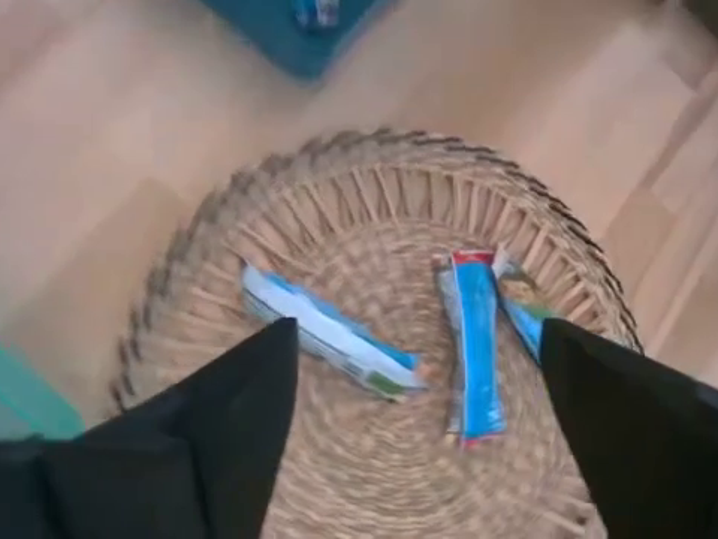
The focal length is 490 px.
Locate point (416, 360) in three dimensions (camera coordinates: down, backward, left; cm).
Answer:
(6.2, -33.0, -4.0)

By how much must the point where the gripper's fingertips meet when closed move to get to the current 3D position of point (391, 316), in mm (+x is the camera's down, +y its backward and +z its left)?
(15, -222, -10)

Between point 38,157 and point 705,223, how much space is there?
508 millimetres

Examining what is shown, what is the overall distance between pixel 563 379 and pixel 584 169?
339 mm

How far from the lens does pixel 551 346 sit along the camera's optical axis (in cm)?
9.9

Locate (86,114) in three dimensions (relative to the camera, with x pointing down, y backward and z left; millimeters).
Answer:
(-98, -305, 173)

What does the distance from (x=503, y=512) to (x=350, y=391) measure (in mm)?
139

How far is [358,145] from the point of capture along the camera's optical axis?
1.123 ft

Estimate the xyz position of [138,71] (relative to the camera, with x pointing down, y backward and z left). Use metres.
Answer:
(-0.130, -0.314, 0.144)

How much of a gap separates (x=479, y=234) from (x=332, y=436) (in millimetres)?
176

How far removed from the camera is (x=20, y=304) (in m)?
0.28

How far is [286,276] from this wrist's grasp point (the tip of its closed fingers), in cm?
21.9

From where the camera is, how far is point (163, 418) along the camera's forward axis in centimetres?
6.5

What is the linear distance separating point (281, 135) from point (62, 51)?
0.15 metres

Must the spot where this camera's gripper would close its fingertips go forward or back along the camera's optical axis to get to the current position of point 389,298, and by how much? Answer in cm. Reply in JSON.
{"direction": "forward", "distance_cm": 22.4}

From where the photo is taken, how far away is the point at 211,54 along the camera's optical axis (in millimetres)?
326

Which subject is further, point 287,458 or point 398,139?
point 398,139

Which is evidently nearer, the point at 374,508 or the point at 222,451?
the point at 222,451

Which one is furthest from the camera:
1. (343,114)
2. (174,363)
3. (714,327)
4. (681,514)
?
(714,327)

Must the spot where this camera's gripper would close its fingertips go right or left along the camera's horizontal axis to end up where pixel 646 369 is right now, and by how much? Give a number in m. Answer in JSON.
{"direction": "right", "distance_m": 0.034}

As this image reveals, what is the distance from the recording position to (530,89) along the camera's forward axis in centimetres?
37.9

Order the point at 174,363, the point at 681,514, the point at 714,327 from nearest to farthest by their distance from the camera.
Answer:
the point at 681,514 → the point at 174,363 → the point at 714,327

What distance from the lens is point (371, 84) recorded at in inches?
13.78

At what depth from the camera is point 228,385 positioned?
0.245ft

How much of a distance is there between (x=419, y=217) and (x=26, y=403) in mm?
271

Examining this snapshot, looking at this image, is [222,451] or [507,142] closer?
[222,451]

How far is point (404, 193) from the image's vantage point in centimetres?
34.3
